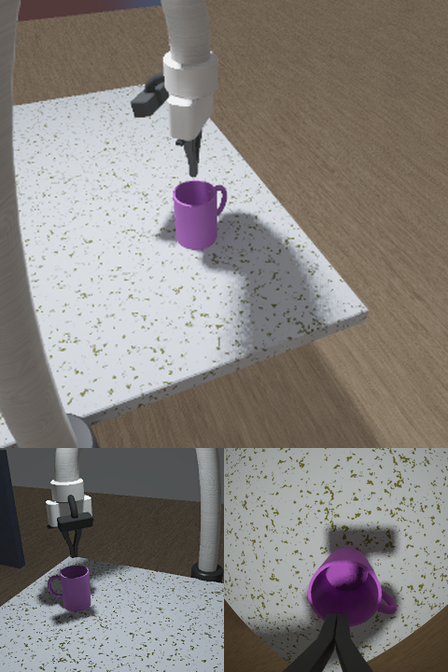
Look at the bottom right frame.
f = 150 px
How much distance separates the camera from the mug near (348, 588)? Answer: 23.3 centimeters
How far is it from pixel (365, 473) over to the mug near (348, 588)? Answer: 17.6 centimeters
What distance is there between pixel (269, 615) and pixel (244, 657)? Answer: 214.7 centimeters
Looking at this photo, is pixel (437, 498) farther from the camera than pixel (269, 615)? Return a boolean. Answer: False
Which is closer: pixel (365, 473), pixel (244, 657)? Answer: Pixel (365, 473)
